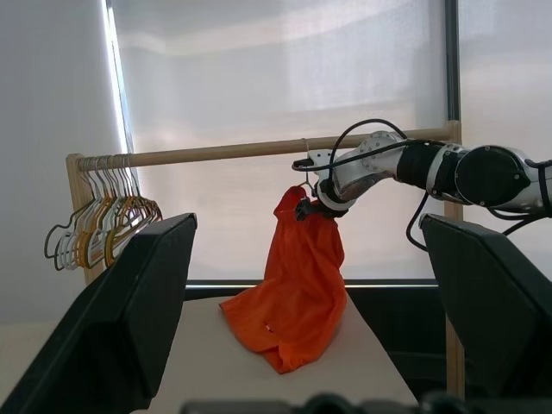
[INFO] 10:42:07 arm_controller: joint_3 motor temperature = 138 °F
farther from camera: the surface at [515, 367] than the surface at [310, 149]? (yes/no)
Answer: No.
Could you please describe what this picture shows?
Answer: A robot arm is at an orange garment below a wooden rail with a group of hangers at its left end, in front of a pale window blind, with two dark gripper fingers in the foreground.
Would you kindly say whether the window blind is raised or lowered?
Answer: The window blind is lowered.
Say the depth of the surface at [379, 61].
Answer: 1301 millimetres.
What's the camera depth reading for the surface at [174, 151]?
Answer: I'd say 710 millimetres.
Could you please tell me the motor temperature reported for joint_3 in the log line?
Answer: The reported motor temperature for joint_3 is 138 °F.
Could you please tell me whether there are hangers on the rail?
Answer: Yes, there are.
